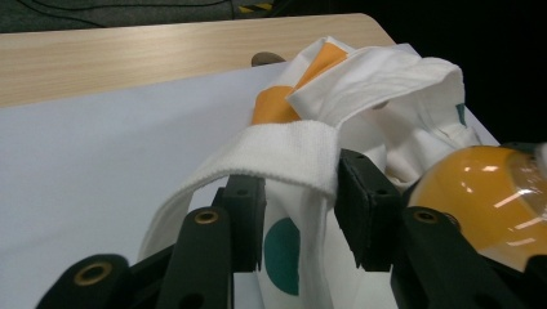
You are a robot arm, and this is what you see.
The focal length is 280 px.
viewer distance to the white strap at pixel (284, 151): 9.7 centimetres
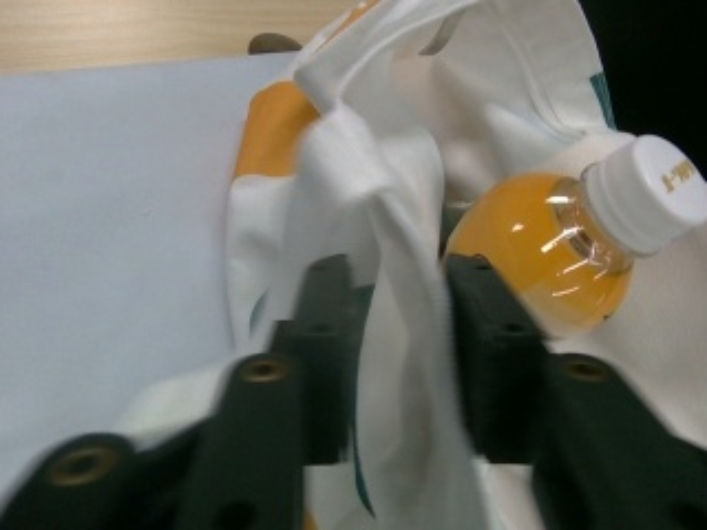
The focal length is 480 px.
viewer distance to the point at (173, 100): 27.5 centimetres
